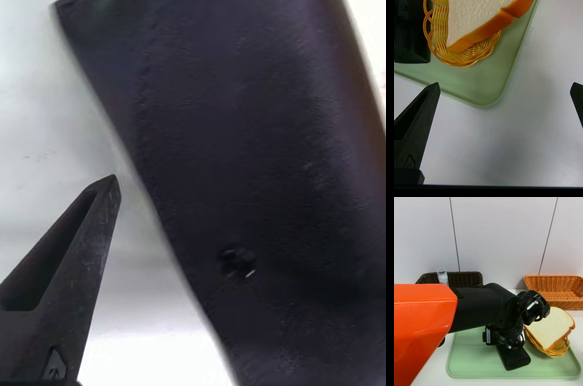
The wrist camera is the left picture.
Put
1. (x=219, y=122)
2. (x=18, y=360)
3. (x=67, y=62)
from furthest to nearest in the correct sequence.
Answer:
(x=67, y=62), (x=219, y=122), (x=18, y=360)

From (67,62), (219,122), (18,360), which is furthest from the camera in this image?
(67,62)

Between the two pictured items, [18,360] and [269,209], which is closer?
[18,360]

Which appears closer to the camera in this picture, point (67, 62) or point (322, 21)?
point (322, 21)

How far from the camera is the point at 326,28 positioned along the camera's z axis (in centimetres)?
7.8

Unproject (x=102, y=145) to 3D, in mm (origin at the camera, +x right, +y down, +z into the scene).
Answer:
(-28, -15, 130)

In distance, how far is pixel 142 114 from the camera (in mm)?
95

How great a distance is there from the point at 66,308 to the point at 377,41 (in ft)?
0.381

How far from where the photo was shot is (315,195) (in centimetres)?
8.7

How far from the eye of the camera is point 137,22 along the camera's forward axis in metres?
0.091

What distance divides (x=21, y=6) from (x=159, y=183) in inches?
2.82

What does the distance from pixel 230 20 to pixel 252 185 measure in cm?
3.5

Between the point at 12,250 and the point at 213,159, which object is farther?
the point at 12,250

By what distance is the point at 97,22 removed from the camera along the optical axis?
0.101 metres

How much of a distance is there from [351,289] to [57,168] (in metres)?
0.096

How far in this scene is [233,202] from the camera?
92 millimetres

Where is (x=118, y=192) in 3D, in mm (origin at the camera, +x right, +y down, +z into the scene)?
(-23, 0, 128)

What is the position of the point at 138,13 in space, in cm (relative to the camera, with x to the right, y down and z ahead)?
(-1.2, -4.0, 9.0)

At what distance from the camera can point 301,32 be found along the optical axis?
0.078 metres

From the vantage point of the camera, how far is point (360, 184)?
86 mm

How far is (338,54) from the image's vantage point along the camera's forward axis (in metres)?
0.080

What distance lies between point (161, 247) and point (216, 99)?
0.065 metres

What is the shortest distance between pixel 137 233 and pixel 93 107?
43mm
